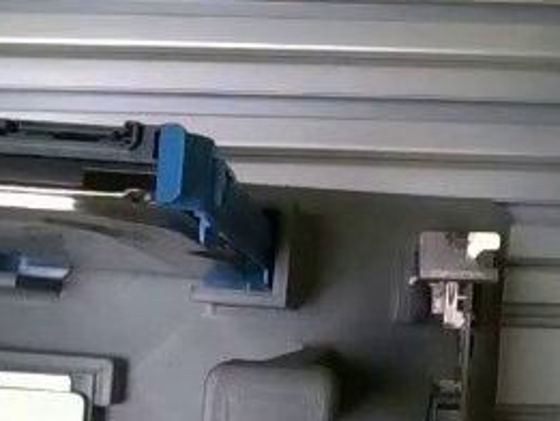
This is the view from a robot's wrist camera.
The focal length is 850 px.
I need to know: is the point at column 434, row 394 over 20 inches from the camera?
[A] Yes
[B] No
B
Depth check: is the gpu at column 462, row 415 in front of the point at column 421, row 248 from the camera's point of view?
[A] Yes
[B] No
B
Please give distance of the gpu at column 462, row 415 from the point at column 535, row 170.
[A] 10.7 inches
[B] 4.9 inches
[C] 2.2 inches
B
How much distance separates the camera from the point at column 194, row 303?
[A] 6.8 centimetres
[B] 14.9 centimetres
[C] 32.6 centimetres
C
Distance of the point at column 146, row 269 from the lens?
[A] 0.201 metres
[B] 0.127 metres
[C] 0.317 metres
C
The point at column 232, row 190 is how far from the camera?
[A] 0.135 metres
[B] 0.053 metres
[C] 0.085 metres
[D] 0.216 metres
D
